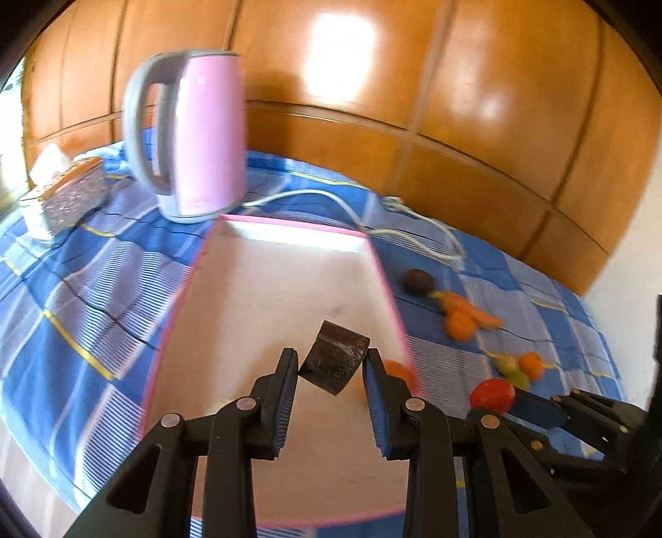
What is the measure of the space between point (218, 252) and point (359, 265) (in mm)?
168

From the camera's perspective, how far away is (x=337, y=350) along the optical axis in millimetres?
110

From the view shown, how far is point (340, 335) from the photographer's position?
0.12 meters

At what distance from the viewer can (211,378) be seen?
6.68 inches

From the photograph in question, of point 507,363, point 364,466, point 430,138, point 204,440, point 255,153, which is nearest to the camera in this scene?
point 204,440

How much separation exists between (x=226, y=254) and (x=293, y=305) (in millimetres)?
101

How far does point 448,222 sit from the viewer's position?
0.50 meters

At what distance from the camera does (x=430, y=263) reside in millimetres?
356

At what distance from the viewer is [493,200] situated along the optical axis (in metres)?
0.44

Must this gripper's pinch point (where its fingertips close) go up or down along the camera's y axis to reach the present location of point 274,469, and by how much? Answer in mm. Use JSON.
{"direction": "down", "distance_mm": 84}

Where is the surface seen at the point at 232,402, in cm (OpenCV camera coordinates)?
(-3.4, 4.0, 7.9)

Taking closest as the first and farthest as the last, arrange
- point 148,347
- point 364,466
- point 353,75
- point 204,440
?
point 204,440 < point 364,466 < point 148,347 < point 353,75

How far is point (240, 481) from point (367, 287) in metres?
0.25

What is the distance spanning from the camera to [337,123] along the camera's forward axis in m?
0.40

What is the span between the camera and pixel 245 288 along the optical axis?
0.24 m

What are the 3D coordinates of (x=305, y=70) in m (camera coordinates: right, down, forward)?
(-0.043, -0.399, 0.337)

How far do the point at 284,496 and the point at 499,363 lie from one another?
262 millimetres

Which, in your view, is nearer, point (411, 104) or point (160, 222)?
point (160, 222)

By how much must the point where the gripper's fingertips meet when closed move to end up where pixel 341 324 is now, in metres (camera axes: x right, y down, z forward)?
(0.013, 0.000, 0.111)

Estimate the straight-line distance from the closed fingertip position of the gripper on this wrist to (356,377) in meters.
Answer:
0.08

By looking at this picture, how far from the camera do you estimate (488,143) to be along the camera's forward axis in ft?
1.20

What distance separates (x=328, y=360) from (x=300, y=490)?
0.10 m

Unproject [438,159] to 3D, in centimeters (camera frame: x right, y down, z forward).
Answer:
(21.4, -25.2, 41.6)

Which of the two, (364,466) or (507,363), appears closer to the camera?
(364,466)

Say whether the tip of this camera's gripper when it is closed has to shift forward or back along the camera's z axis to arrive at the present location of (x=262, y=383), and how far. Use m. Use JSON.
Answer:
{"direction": "back", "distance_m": 0.038}

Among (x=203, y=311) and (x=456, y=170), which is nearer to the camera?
(x=203, y=311)

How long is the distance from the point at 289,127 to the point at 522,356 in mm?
541
